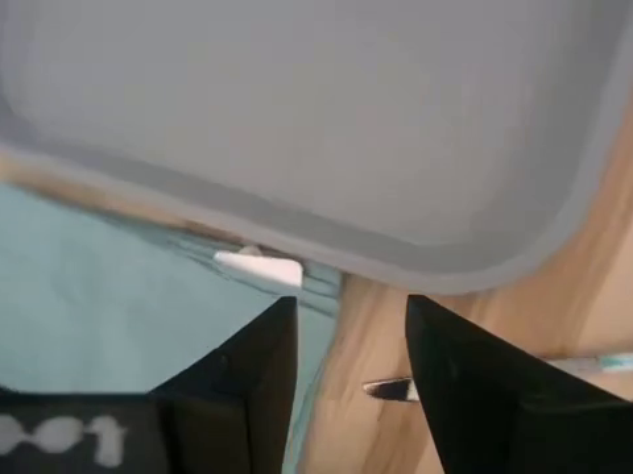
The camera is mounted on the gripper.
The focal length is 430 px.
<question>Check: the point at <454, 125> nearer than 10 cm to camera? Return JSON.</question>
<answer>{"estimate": false}</answer>
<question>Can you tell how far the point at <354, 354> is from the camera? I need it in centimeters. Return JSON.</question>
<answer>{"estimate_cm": 22.3}</answer>
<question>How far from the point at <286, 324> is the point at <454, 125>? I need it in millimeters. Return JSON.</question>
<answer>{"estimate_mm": 163}</answer>
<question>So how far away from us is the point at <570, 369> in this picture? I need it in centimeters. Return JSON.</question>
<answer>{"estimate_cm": 20.4}</answer>
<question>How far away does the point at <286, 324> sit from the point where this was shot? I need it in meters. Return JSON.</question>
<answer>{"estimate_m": 0.087}</answer>
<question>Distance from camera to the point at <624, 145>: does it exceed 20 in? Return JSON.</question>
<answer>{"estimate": false}</answer>
